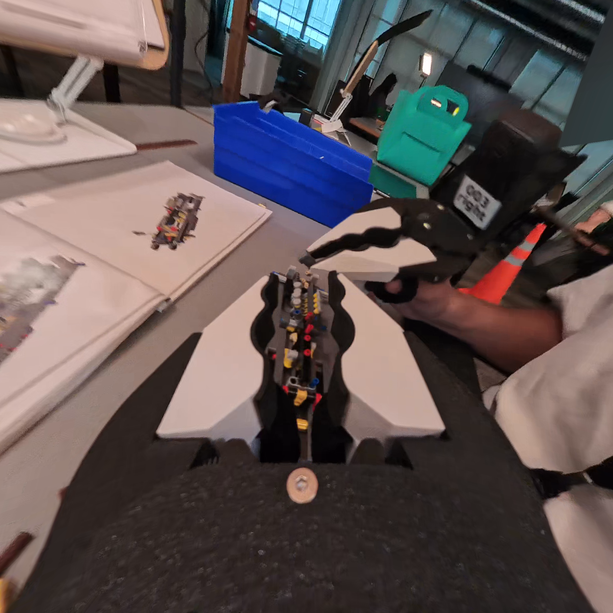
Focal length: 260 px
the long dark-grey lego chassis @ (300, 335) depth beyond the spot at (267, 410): 17.9 centimetres.
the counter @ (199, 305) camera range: 25.4 centimetres.
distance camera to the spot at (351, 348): 8.8 centimetres.
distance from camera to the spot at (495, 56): 477.0 centimetres.
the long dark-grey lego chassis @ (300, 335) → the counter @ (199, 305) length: 10.4 centimetres.
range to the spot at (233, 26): 326.2 centimetres.
